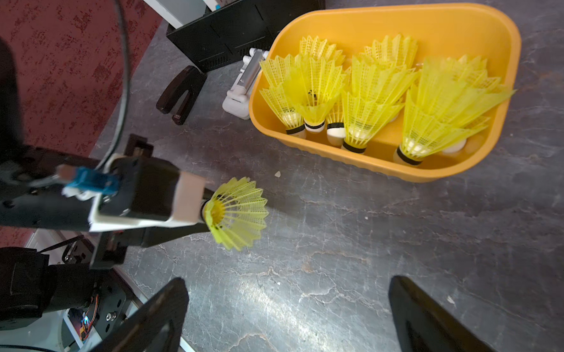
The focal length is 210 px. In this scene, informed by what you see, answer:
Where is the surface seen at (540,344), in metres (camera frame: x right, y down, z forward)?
(0.201, 0.122, 0.166)

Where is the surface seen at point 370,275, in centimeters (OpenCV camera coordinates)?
(9.3, 9.7, 22.4)

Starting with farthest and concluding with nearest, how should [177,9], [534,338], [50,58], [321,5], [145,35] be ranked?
[145,35] → [50,58] → [177,9] → [321,5] → [534,338]

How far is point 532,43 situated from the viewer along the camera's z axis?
0.708 feet

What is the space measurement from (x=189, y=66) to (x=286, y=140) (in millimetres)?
297

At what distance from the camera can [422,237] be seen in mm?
214

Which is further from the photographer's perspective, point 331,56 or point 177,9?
point 177,9

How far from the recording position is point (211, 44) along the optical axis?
0.37m

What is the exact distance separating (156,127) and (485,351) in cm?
52.3

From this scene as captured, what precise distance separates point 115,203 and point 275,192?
0.20 metres

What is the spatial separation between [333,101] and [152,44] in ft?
1.86

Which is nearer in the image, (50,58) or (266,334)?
(266,334)

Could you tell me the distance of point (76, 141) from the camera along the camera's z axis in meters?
0.56

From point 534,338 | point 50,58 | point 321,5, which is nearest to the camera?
point 534,338

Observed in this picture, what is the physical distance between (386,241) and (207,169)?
27.8 centimetres

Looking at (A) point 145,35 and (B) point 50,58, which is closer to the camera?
(B) point 50,58

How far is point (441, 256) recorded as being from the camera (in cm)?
20.4

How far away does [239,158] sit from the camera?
33.8 cm

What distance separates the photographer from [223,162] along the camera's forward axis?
349 mm

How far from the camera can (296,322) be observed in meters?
0.24

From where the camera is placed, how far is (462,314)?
188 mm

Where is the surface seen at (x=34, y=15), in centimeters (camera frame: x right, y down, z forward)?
(-50.9, -30.8, 44.4)

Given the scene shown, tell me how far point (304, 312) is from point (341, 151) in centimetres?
17.1
